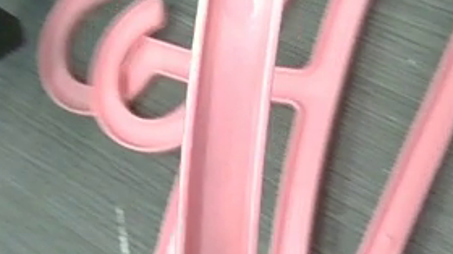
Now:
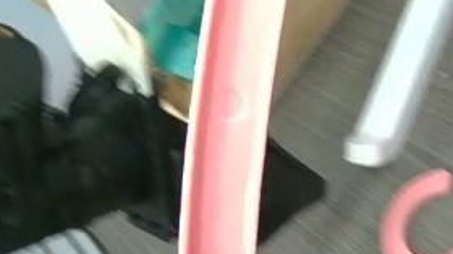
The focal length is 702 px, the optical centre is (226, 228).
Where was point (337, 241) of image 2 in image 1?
[7, 95]
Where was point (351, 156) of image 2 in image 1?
out of view
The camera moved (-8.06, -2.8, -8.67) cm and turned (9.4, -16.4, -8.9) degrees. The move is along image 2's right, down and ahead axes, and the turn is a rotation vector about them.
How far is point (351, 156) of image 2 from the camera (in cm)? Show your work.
In image 1: out of view, so can't triangulate
Depth by eye ≈ 49.7 cm
